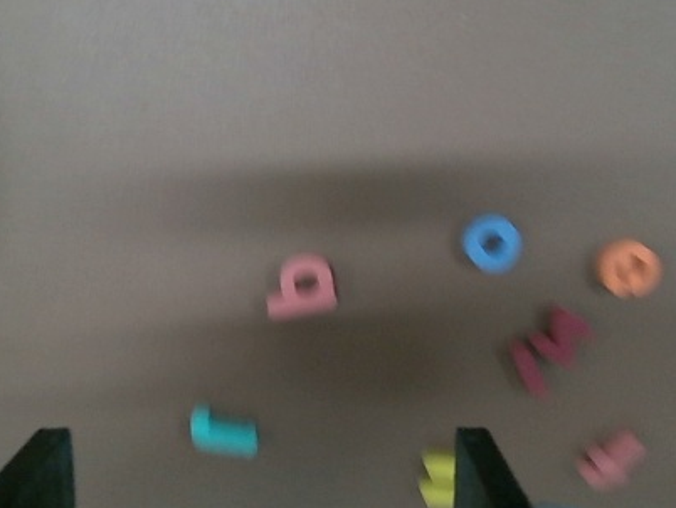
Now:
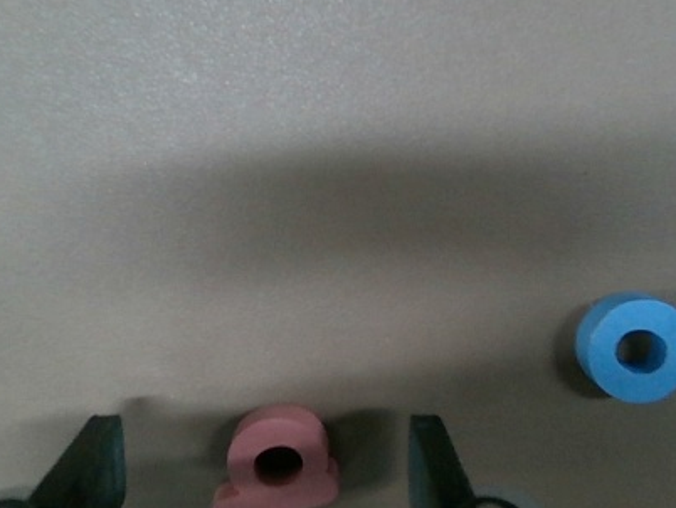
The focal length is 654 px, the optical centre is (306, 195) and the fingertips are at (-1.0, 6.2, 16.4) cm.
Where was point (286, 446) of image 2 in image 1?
[309, 272]
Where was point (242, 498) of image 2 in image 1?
[286, 303]
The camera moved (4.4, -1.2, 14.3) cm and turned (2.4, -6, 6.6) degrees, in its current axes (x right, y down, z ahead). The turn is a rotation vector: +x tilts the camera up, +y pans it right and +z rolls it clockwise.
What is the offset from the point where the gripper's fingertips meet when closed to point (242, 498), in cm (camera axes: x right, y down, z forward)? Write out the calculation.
In image 1: (286, 303)
Lens distortion: small
With the camera's turn undone = (286, 303) rotated by (-2.4, 6, -6.6) degrees = (369, 329)
Parallax in y = 329 - 498 = -169 px
Pixels from centre = 329 - 195 = 134 px
Depth = (focal length × move down - pixels from centre × move ahead) / parallax = (654 × (-1.2) - 134 × 14.3) / (-169) = (-784.8 - 1916.2) / (-169) = -2701 / (-169) = 16.0 cm
Right of the camera = (x - centre x) × depth / focal length = (242 - 306) × 16.0 / 654 = -1.6 cm
Down from the camera = (y - centre y) × depth / focal length = (498 - 195) × 16.0 / 654 = 7.4 cm
From the fingertips = (right, down, depth) - fingertips = (-1.6, 7.4, 16.0) - (-1.0, 6.2, 16.4) = (-0.6, 1.2, -0.4) cm
Between the fingers? maybe
